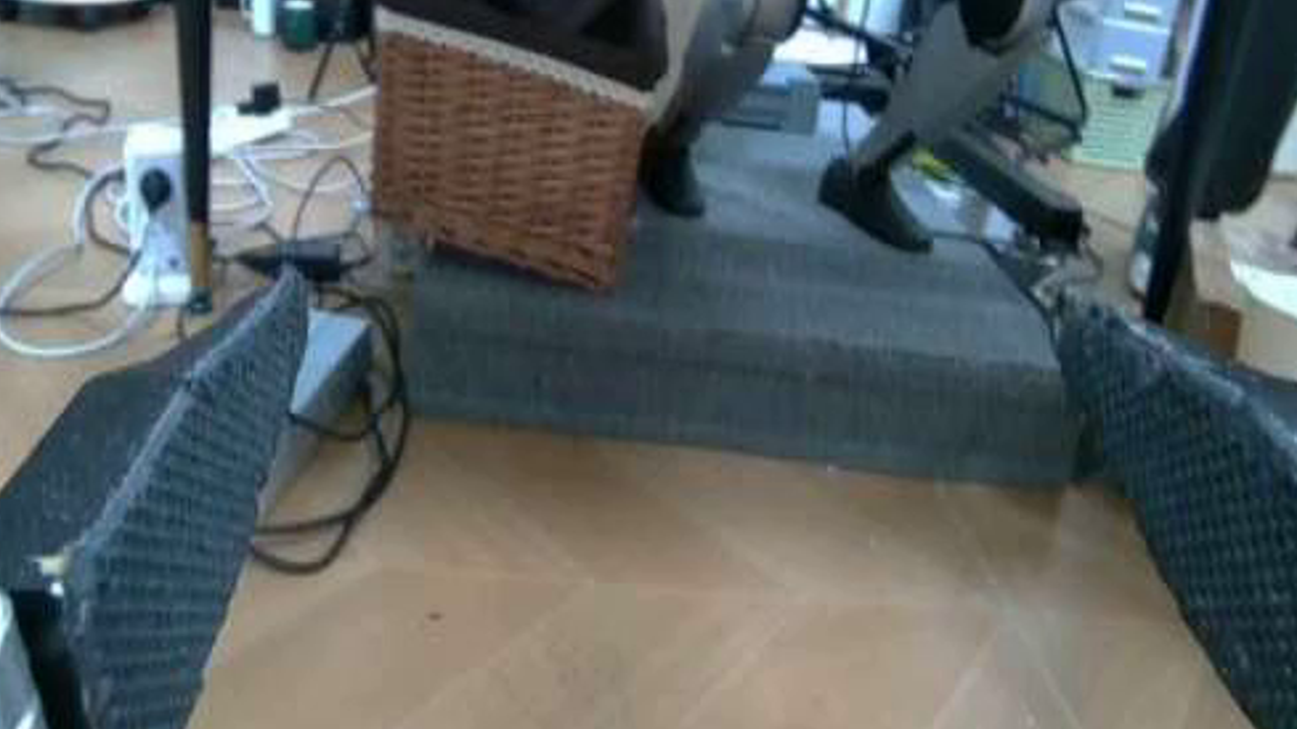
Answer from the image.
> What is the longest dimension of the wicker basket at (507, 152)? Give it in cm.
28.5 cm
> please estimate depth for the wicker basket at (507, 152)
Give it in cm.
93.5 cm
